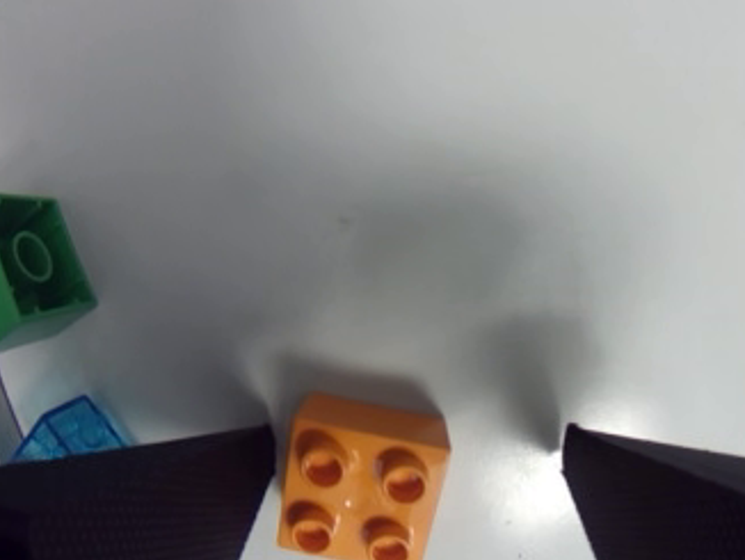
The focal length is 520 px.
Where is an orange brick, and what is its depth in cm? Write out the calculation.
Position in the image: (366, 449)
Edges: (286, 468), (436, 498)
Size in pixels = √((436 - 286)² + (498 - 468)²) = 153 px
True size ≈ 3.0 cm
Depth = focal length × true size / size in pixels = 520 × 3.0 / 153 = 10.2 cm
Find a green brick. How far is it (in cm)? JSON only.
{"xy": [12, 270], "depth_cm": 8.9}
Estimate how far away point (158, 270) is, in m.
0.112
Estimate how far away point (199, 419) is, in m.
0.116
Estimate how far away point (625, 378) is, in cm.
11.8
